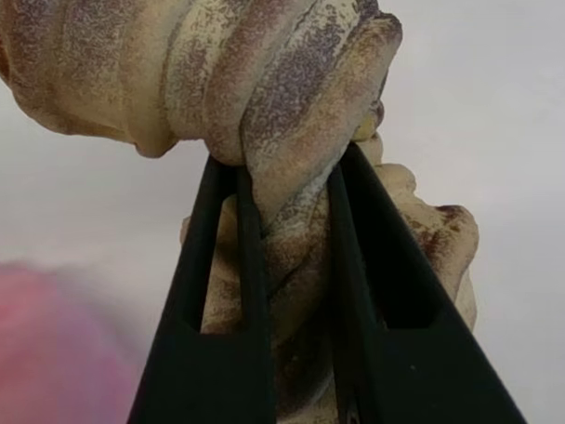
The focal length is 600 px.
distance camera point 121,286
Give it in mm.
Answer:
Looks like 260 millimeters.
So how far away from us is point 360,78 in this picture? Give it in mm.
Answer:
Maybe 94 millimeters.
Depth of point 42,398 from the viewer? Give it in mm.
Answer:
187 millimeters or so.
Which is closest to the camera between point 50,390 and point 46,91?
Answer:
That would be point 46,91.
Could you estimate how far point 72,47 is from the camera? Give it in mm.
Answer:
About 90 millimeters from the camera.
